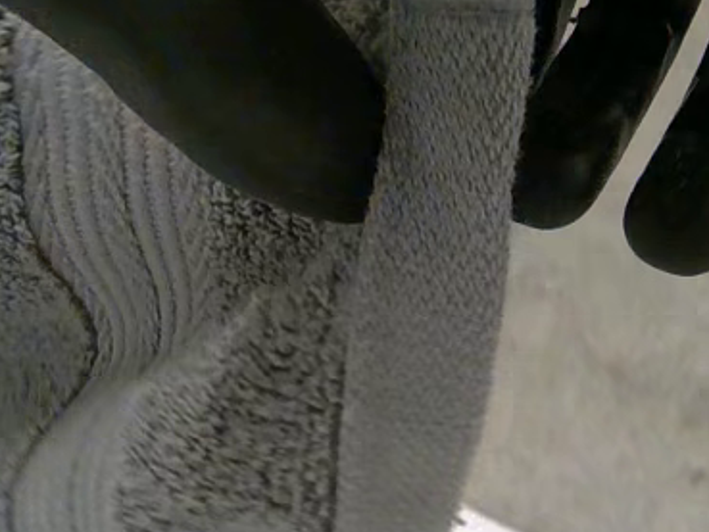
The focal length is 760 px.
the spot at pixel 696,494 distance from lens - 567 millimeters
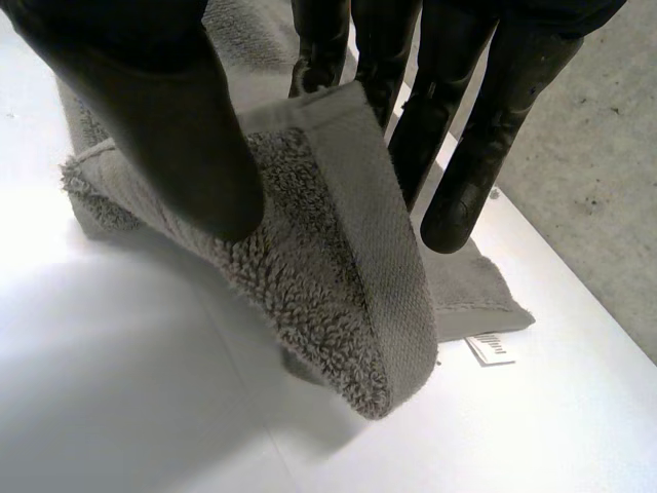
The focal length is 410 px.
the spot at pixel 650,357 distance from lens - 507 millimeters
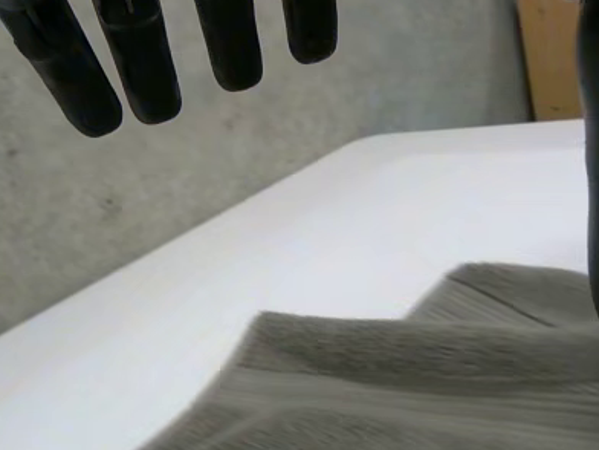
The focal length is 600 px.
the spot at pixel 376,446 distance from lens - 284 millimeters
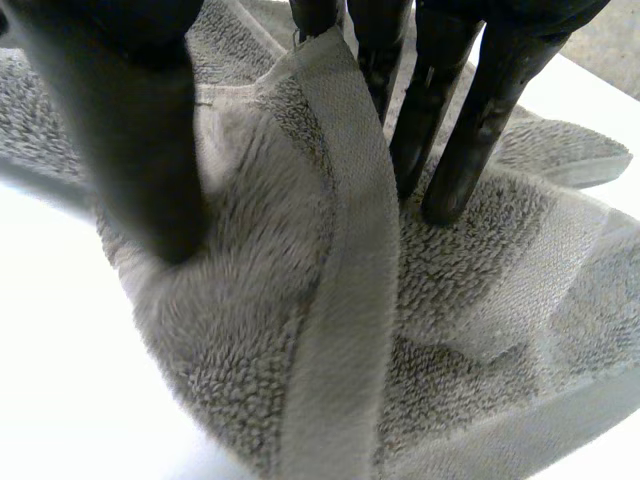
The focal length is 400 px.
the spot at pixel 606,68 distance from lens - 603 millimeters
